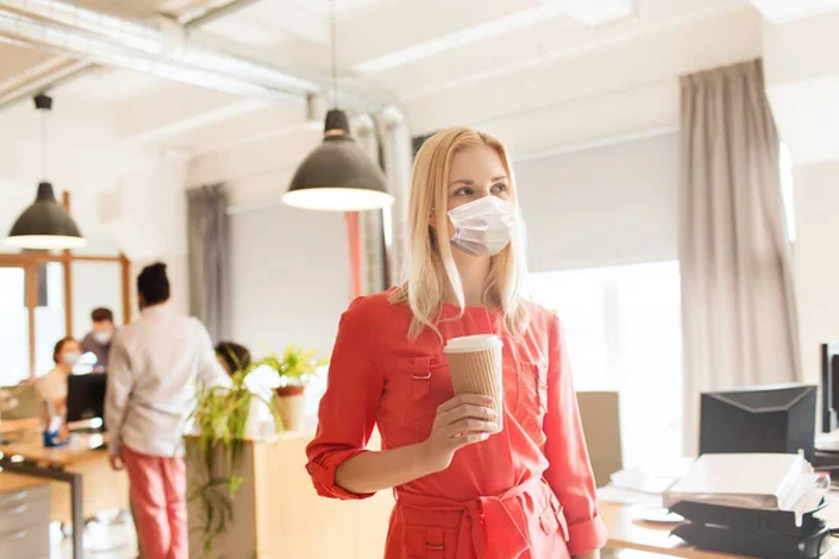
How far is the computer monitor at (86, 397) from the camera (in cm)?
458.2
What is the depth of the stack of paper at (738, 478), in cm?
184.9
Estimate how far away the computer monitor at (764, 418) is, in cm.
234.4
